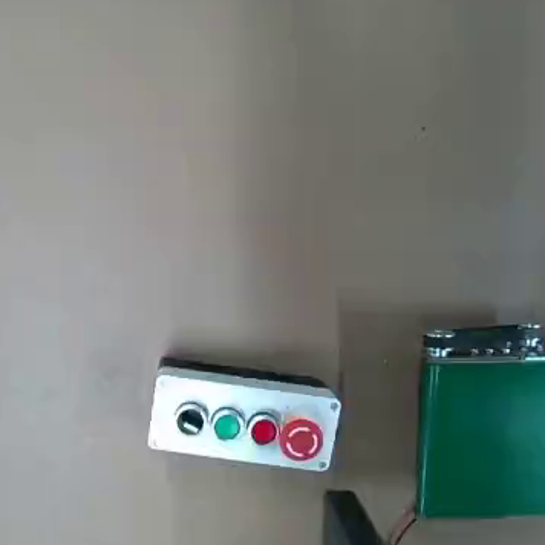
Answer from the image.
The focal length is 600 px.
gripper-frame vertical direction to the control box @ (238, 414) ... down
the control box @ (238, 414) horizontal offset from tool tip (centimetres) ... right: 5.0
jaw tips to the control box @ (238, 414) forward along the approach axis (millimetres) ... 372
